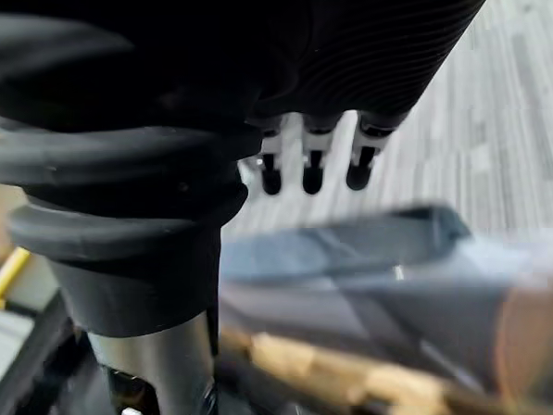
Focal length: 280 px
The front-to-back separation from the spot at pixel (173, 372) back to the spot at pixel (496, 345) is 6.6 cm.
In camera coordinates, the spot at pixel (521, 307) has a depth of 17.7 cm.
The spot at pixel (331, 70) is at a depth of 6.5 cm.
Of the two, the spot at pixel (187, 323) and the spot at pixel (490, 325), the farther is the spot at pixel (490, 325).
Relative to the camera, the spot at pixel (67, 295) sits at a depth of 6.2 cm.
The distance of the spot at pixel (331, 70) from the spot at pixel (521, 307) is about 20.7 cm.
